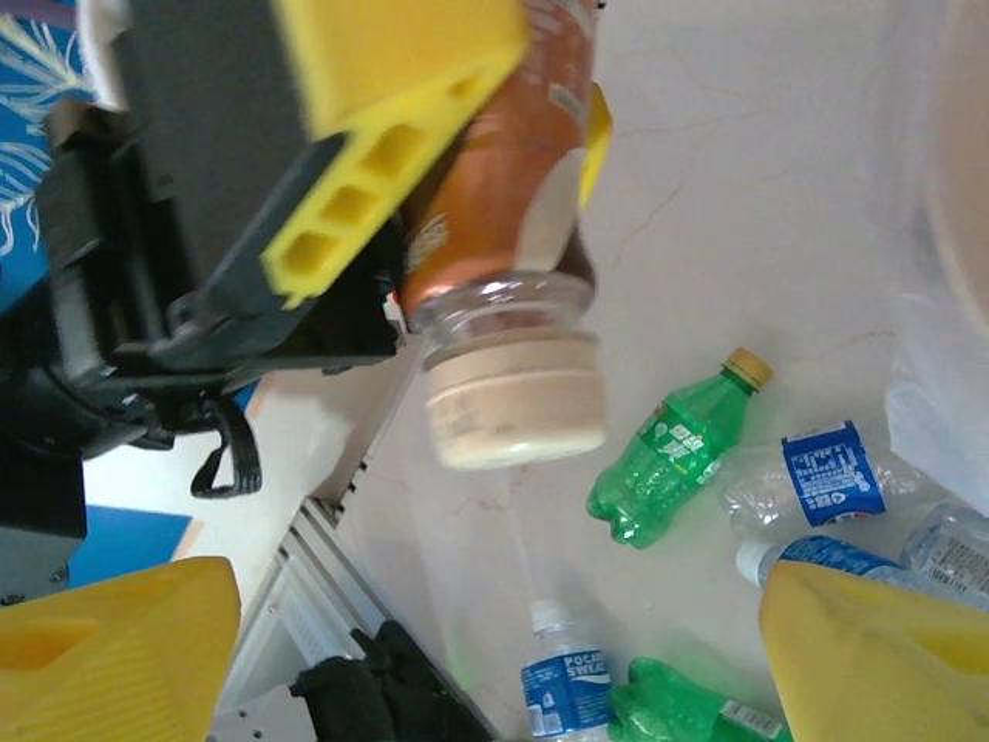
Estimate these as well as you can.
### With x increasing to the right across the image, is the x-coordinate of the white-capped bottle at [832, 475] less than that of the green bottle at [665, 707]?
no

### Would turning the camera left swing it away from or toward the white-capped bottle at [832, 475]?
away from

### Which side of the photo, bottom or top, should a crop start from so that the green bottle at [665, 707] disappears before the white-capped bottle at [832, 475]?
bottom

